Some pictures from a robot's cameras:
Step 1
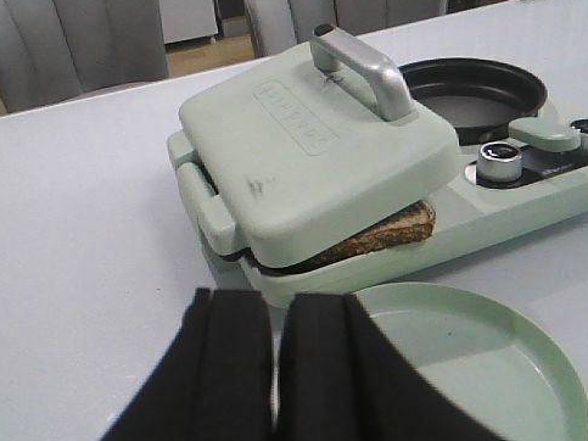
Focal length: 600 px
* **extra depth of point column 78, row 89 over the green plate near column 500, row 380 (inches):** 52
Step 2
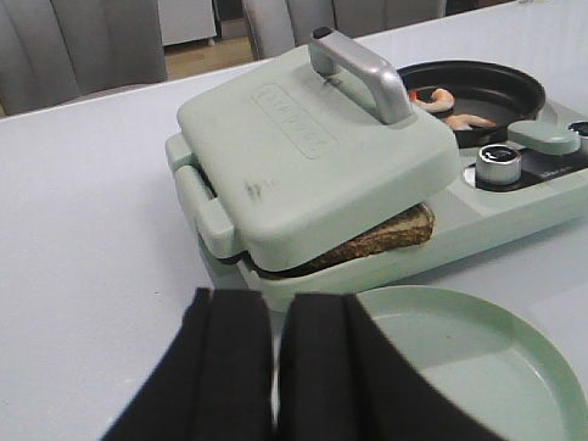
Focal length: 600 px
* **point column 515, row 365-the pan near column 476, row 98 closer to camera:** point column 515, row 365
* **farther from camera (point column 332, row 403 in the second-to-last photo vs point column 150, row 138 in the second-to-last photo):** point column 150, row 138 in the second-to-last photo
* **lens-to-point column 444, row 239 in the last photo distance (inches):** 17
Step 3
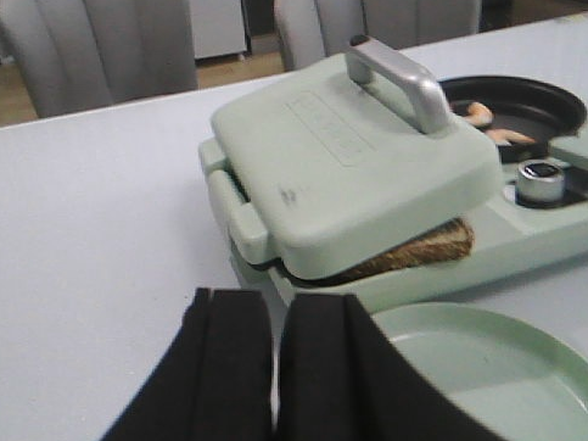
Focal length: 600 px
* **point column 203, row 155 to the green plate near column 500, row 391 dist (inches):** 12
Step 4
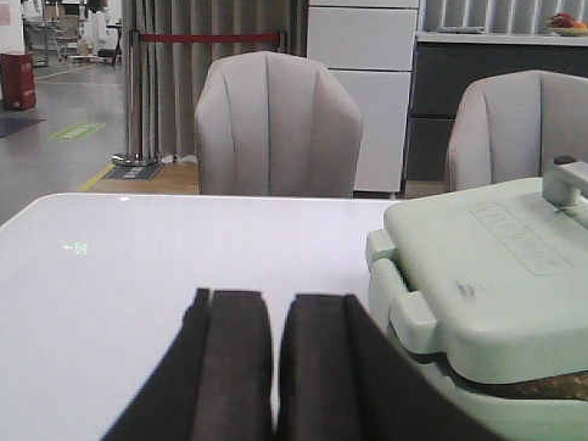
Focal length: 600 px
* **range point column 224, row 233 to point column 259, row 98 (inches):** 41
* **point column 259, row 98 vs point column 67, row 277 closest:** point column 67, row 277
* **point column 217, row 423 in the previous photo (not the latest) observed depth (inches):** 3
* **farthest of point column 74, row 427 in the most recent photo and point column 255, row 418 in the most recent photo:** point column 74, row 427 in the most recent photo
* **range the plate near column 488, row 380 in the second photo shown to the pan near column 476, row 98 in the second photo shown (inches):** 13
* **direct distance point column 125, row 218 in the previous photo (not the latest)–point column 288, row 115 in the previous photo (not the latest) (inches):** 8
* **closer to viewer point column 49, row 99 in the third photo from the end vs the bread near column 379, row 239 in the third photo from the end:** bread near column 379, row 239 in the third photo from the end
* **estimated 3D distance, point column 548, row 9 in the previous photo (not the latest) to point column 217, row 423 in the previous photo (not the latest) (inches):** 76
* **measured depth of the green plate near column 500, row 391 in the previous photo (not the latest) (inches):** 15
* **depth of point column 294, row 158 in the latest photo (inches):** 71
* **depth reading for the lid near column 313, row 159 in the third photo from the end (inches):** 17
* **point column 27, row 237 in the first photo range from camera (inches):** 23
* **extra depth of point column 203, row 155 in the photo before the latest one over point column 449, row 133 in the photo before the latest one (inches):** 4
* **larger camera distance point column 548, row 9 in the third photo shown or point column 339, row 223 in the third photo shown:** point column 548, row 9 in the third photo shown
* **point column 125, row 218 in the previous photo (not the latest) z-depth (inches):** 24
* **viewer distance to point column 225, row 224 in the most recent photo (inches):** 31
